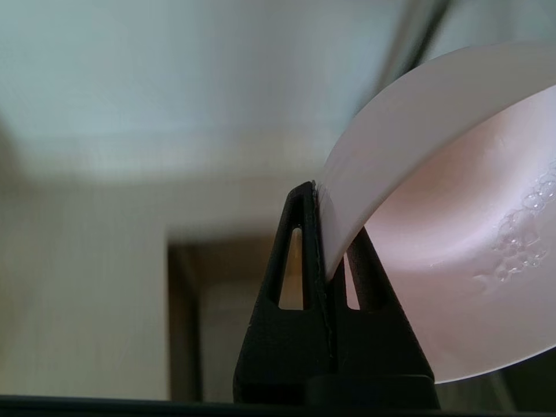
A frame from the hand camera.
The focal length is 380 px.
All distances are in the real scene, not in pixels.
Distance from the spot at pixel (398,219) to the spot at pixel (187,113)? Tell me briefly.
Answer: ~33.4 centimeters
Taking the spot at pixel (398,219) as the closer one, how much farther is the spot at pixel (75,320)? Tell me briefly.
Answer: My estimate is 24.4 centimeters.
What's the range from the camera to the spot at pixel (87,98)? Tell me briefly.
Answer: I'd say 40.0 centimeters.
What's the depth to the spot at pixel (284,149)? Tell me briefly.
Answer: It's about 50.8 centimeters away.
Let me know the depth of the spot at pixel (249,33). Tell me briefly.
Answer: It's 37.6 centimeters away.
Tell me the distance between the camera and the spot at pixel (131,182). Tell me briefly.
Answer: Roughly 51.7 centimeters.
Let me check the distance from the spot at pixel (131,182) to the spot at pixel (284,149). Tell me briefly.
Answer: It's about 21.3 centimeters.
What's the distance from my viewpoint to the spot at pixel (187,113)? Tell me briefly.
Answer: 43.7 centimeters from the camera.
